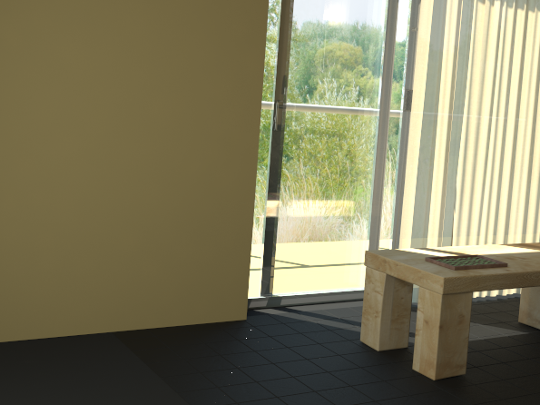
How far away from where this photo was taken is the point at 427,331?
3.14m

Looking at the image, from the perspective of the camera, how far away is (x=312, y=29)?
390cm

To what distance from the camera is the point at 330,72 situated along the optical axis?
3.99 meters

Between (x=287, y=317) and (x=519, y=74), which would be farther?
(x=519, y=74)

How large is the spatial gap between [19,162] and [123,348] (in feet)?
2.75

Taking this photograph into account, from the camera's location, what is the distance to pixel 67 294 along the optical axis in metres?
3.35

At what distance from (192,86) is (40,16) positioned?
2.27 feet

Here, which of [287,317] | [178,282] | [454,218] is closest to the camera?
[178,282]

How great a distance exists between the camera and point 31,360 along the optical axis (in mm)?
3080

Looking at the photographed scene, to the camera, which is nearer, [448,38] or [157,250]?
[157,250]

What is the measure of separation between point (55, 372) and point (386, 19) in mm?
2357

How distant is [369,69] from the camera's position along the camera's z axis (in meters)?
4.10

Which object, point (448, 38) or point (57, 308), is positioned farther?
point (448, 38)

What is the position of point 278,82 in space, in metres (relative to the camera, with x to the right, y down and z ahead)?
(0.04, -0.58, 3.86)

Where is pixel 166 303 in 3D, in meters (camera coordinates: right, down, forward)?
(-0.45, 0.44, 3.57)

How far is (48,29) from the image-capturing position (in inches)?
124

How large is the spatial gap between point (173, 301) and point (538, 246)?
177 cm

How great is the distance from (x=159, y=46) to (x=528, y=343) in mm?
2116

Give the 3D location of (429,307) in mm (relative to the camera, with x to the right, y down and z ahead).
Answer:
(619, 405, 3129)

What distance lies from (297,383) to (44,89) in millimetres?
1488

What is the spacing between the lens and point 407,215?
13.4ft

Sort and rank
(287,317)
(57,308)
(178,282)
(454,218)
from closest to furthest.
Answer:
(57,308) < (178,282) < (287,317) < (454,218)

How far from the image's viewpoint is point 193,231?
3576 mm
